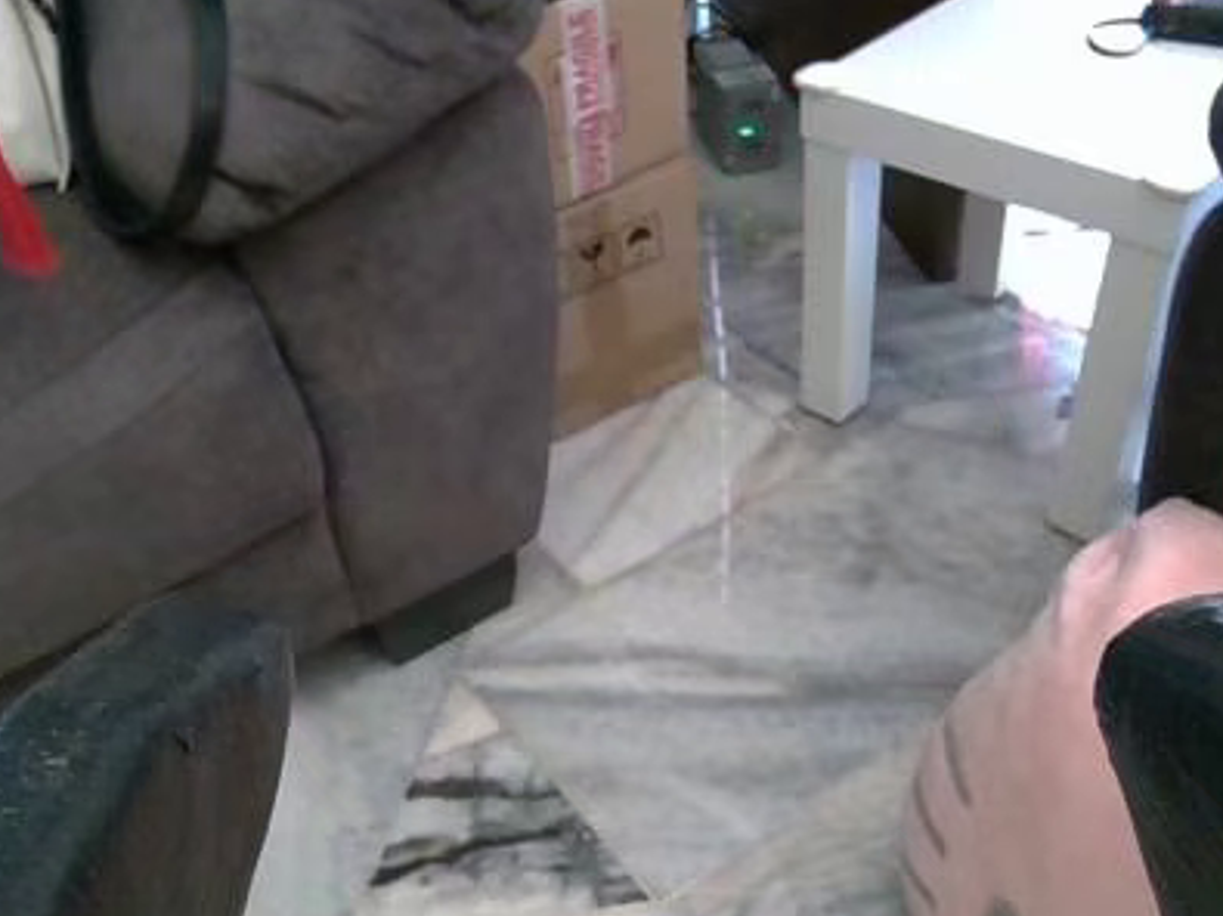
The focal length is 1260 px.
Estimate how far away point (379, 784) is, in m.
0.99
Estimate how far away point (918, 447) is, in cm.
121.7
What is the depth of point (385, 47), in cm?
70.7
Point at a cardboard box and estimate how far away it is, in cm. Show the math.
Location: (630, 246)
Opposite edges: (628, 404), (631, 182)
Span in pixels = sqrt((631 - 628)^2 + (404 - 182)^2) = 222 px
Real span: about 22.6 cm
Depth = focal length * real span / span in pixels = 1260 * 22.6 / 222 = 128.3 cm
